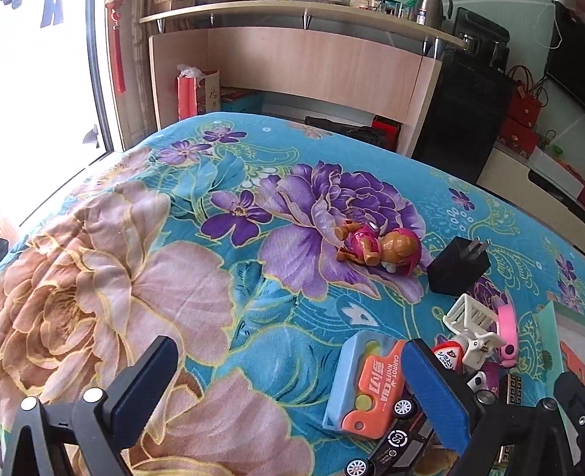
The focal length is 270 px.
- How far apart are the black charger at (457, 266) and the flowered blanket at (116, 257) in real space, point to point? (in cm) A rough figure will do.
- 29 cm
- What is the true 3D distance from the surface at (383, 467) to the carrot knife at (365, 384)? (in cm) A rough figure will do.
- 5 cm
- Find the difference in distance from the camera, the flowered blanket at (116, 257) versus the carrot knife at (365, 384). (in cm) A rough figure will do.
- 6 cm
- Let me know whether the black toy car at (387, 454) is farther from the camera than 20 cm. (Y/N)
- N
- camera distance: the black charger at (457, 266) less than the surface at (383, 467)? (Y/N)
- N
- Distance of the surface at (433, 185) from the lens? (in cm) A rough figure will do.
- 35 cm
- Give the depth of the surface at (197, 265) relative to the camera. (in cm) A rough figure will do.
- 21 cm
